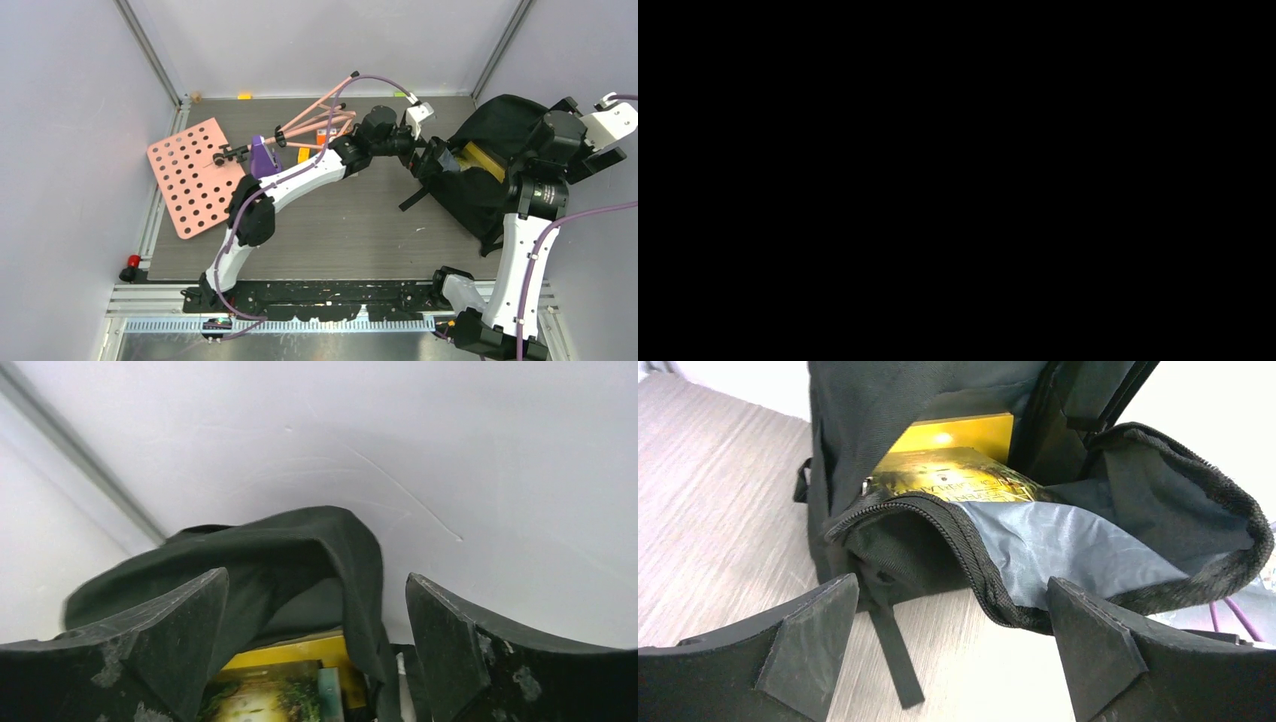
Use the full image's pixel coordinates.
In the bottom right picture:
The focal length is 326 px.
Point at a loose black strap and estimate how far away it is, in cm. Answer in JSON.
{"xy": [889, 650], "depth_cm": 36.4}
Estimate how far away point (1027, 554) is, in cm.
15.9
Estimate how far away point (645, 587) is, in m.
0.333
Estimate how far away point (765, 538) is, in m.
0.388
